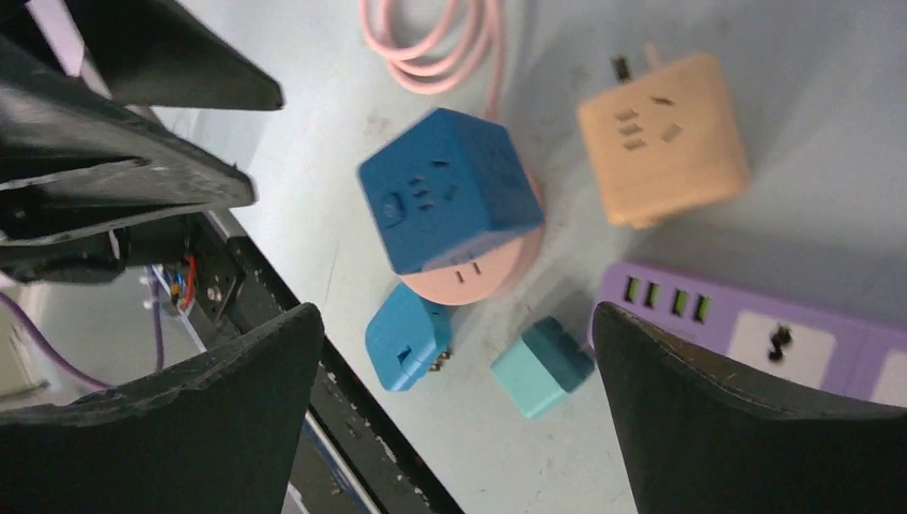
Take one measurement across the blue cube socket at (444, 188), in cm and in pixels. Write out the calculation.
Actual span ≈ 7.8 cm
Opposite edges: (374, 220), (517, 156)
Span in pixels = √((517 - 374)² + (220 - 156)²) = 157 px
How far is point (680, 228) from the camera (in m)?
0.235
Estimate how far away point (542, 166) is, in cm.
27.2
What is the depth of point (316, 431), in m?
0.392
